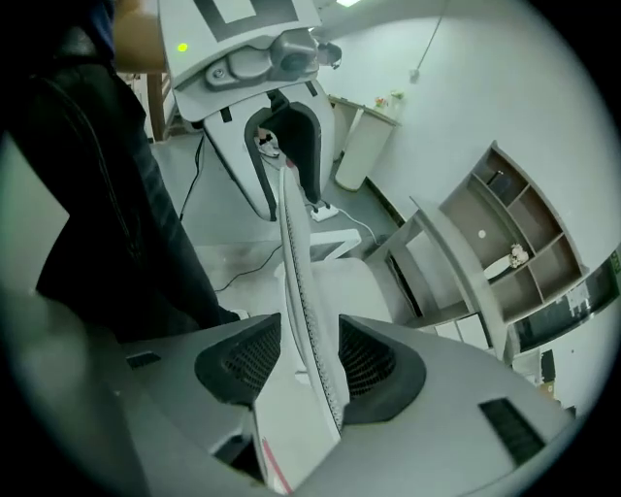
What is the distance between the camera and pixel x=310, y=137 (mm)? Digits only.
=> 111
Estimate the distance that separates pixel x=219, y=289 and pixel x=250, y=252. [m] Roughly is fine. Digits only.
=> 0.31
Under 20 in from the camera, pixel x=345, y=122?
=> No.
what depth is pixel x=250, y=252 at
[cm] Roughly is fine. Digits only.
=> 84
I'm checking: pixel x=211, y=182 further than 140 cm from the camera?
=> No.
